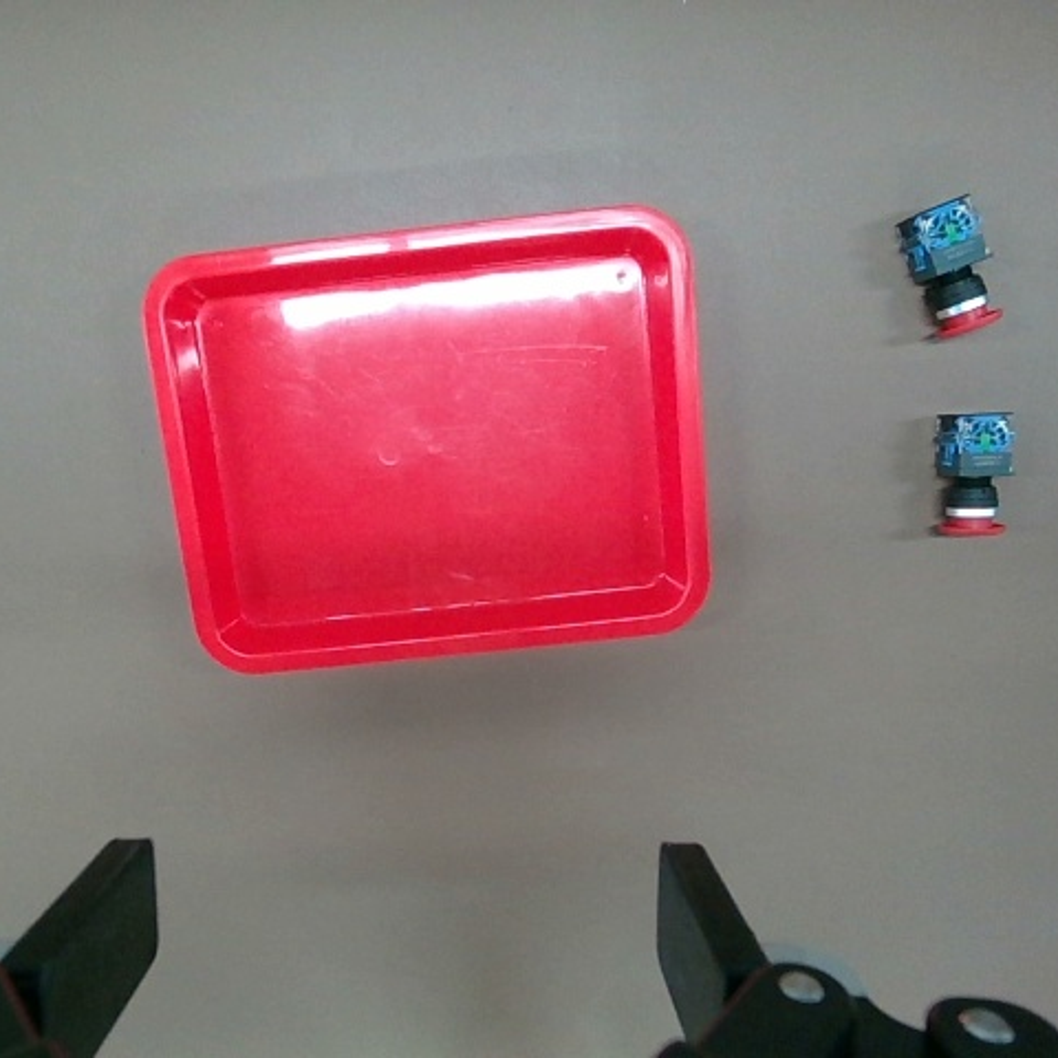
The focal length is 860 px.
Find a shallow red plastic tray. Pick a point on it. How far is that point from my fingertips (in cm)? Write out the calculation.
Where the fingertips would meet: at (409, 861), depth ≈ 16.4 cm
Shallow red plastic tray: at (435, 428), depth ≈ 55.2 cm
Forward = object depth − fingertip depth = 55.2 − 16.4 = 38.8 cm
Right of the fingertips ≈ -0.8 cm
Down from the fingertips ≈ -13.3 cm
Distance = √(forward² + right² + down²) = √(38.8² + (-0.8)² + (-13.3)²) = 41.0 cm
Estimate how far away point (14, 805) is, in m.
0.604
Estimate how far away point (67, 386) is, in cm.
54.9
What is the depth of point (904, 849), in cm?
60.6
